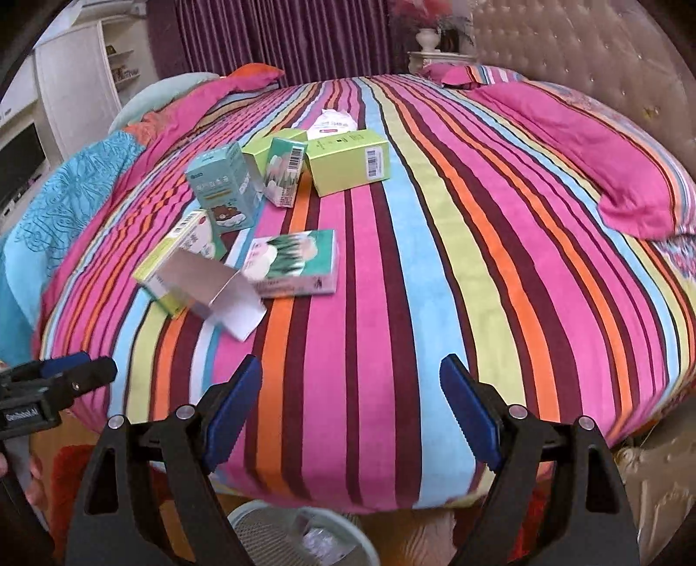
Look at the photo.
- Depth to pixel (440, 139), please. Report lengths in mm.
- 361 mm
- Let me know the depth of pixel (513, 352). Report lengths in mm.
- 145 mm
- Quick one: depth of pixel (185, 258), in mm?
- 167 mm
- Which has the larger depth value, pixel (435, 186) or pixel (533, 218)?
- pixel (435, 186)
- Estimate how far pixel (236, 193) lies from pixel (435, 186) in the physical scene. Report lengths in mm.
- 206 mm
- Judging from the image, how far is pixel (513, 352) from pixel (533, 218), in mm?
- 160 mm
